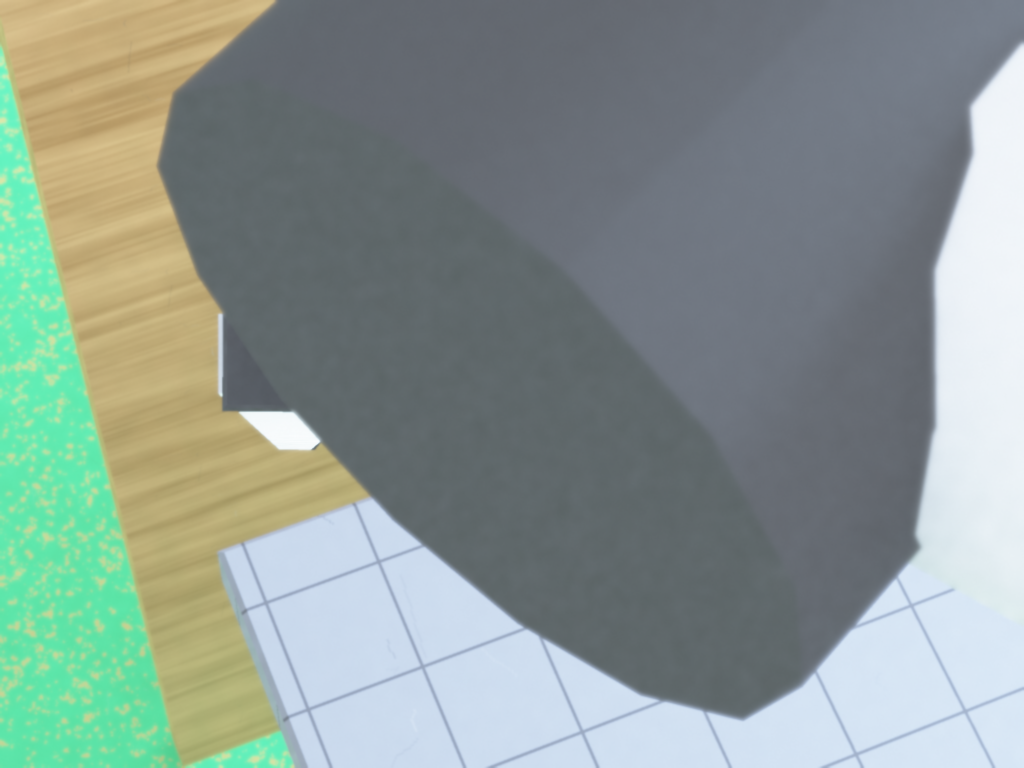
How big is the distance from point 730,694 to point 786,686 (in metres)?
0.014

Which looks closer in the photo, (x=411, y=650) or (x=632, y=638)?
(x=632, y=638)

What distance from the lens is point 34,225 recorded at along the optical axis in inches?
68.47

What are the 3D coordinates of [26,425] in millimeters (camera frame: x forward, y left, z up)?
(1673, 317, -27)

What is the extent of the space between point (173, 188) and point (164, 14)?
62.0 cm

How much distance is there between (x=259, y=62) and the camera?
0.252m

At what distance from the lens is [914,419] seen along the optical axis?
25.0cm

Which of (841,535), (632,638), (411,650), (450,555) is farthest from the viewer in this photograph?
(411,650)

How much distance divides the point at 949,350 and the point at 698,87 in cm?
3.6

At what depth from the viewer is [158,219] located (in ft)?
3.303

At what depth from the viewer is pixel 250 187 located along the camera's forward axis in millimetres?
269

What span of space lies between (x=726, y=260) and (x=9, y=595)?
143.1 cm

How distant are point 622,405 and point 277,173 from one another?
0.150 feet

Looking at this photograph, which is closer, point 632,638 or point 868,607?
point 868,607

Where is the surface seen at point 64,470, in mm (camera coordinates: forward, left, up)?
(1659, 289, -56)

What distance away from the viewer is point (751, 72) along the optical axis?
0.788ft

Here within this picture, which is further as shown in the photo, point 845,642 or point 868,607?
point 845,642

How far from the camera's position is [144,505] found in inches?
48.35

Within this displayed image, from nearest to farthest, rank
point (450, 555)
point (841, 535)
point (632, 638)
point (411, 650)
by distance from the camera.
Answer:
point (841, 535) < point (632, 638) < point (450, 555) < point (411, 650)

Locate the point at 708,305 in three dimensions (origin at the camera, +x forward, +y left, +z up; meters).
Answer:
(0.235, -0.018, 0.007)

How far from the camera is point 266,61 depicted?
0.823ft

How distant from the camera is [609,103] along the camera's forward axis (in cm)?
23.8

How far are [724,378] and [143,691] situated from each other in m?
1.396
